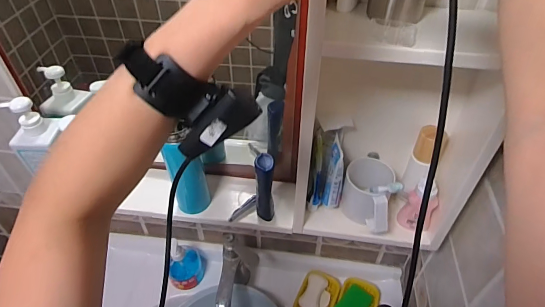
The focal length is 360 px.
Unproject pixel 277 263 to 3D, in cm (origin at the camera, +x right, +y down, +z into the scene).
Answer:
(1.2, 28.5, 93.4)

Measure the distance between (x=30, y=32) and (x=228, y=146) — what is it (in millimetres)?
2256

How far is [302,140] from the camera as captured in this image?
50.2 cm

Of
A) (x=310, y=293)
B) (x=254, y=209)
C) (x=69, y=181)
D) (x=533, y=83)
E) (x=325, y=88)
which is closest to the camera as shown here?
(x=533, y=83)

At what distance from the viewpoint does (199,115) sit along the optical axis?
10.95 inches

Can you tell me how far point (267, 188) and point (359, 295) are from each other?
16.14 inches

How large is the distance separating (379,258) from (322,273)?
14.5 cm

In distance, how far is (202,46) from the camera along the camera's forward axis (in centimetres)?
24.4

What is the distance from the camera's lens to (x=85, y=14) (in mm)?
2518

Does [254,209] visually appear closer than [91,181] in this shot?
No

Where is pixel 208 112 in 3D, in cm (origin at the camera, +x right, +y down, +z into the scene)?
(-4.9, -3.1, 27.6)

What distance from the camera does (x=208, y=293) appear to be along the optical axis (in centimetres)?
91.2

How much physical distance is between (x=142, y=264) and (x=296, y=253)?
0.39 m

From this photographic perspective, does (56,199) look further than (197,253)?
No

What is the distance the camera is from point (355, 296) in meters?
0.83

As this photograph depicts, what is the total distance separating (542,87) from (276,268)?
0.82m

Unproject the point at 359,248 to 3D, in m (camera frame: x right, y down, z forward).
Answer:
(0.213, 0.234, 0.890)

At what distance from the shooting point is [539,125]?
193 millimetres

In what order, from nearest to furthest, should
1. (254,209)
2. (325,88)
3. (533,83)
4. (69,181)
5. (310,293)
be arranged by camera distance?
(533,83)
(69,181)
(325,88)
(254,209)
(310,293)

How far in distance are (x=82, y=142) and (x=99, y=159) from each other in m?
0.02

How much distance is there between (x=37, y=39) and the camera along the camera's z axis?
240.0 cm

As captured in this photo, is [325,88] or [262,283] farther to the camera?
[262,283]

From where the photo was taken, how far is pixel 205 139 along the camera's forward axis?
11.18 inches
